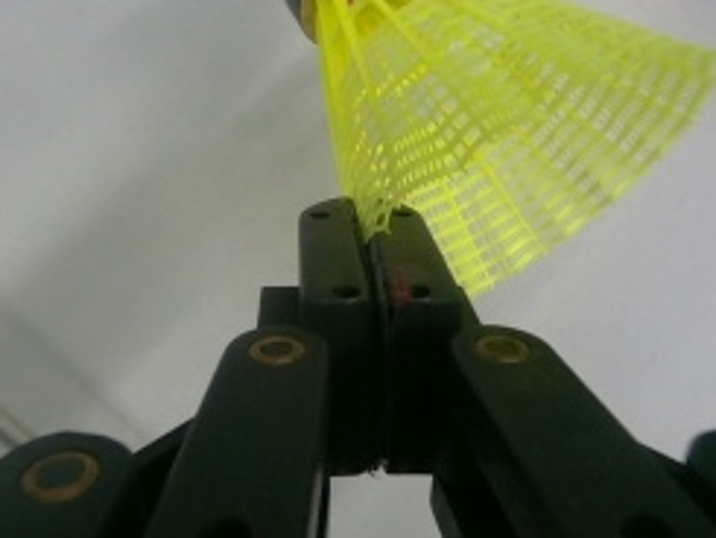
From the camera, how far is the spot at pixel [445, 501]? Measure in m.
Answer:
0.084 m.
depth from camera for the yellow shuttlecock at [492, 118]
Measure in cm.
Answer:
10.7 cm.
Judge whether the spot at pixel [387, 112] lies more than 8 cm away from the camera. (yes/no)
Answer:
Yes.
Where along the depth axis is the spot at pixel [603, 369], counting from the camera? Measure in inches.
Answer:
7.7 in.
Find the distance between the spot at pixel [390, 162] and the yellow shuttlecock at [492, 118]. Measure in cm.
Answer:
1.8 cm.
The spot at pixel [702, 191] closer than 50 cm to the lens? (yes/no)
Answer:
Yes.
